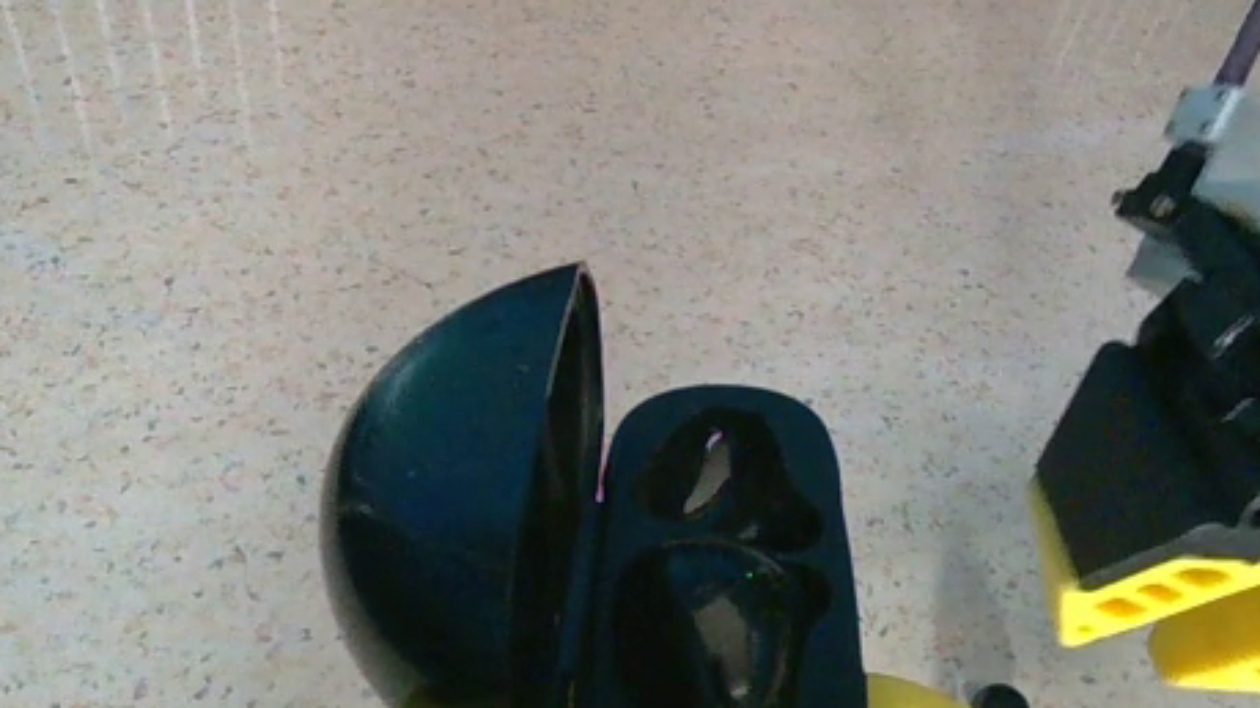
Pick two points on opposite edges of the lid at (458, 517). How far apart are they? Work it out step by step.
Real size ~ 1.8 cm
Opposite edges: (326, 504), (583, 531)
Size in pixels = sqrt((583 - 326)**2 + (531 - 504)**2) = 258 px
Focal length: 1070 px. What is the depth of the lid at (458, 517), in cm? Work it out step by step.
Depth = focal length * real size / size in pixels = 1070 * 1.8 / 258 = 7.5 cm
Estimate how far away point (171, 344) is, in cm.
33.5
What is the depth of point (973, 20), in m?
0.612
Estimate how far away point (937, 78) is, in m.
0.554
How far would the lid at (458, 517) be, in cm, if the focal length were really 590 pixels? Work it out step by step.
Depth = focal length * real size / size in pixels = 590 * 1.8 / 258 = 4.1 cm
